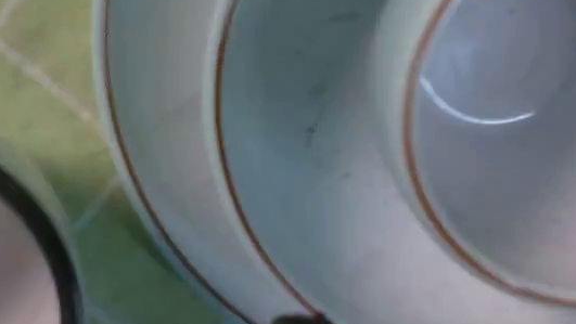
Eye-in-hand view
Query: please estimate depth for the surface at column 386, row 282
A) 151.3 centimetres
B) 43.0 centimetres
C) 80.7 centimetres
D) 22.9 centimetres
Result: D
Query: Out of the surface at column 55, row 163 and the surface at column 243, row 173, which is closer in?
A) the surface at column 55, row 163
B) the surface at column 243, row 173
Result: B
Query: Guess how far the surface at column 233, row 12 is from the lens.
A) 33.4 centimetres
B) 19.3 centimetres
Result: B
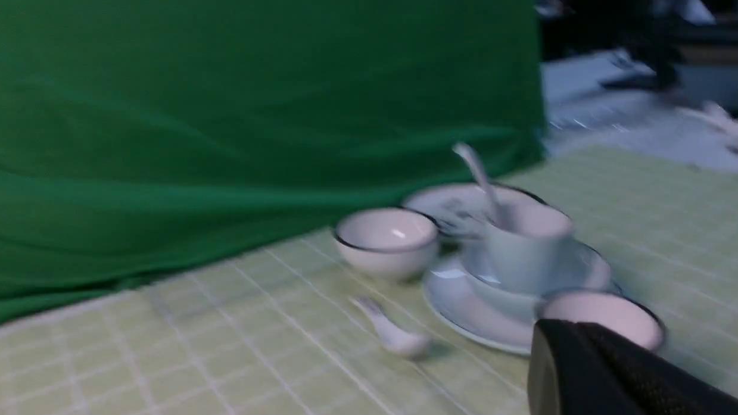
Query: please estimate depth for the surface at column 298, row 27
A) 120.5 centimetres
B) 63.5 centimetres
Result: B
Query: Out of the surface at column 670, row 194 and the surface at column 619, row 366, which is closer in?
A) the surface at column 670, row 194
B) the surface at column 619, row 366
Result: B
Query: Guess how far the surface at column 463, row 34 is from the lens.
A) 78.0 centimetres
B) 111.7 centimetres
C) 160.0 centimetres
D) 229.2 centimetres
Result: A
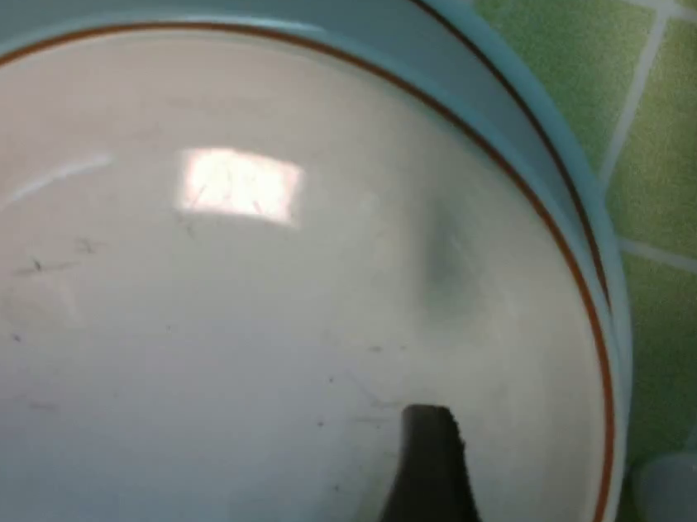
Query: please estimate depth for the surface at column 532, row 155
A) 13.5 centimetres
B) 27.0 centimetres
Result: A
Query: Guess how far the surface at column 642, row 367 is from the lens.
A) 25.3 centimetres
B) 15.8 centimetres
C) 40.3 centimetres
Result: B
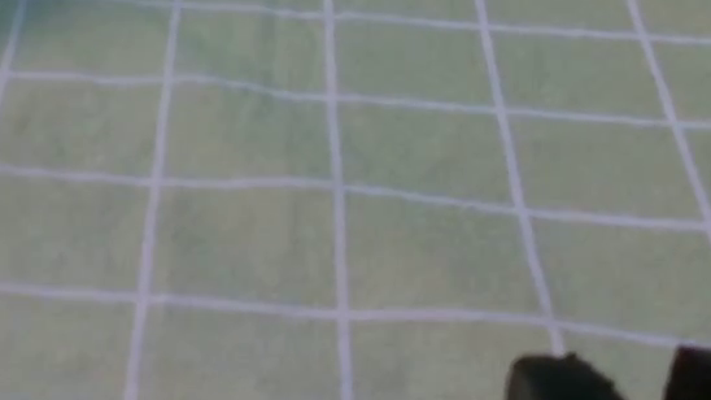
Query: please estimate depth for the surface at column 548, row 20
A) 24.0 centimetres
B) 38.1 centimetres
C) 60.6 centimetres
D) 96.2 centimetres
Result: B
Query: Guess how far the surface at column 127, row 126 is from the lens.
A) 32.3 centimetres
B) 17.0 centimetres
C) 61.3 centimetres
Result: A
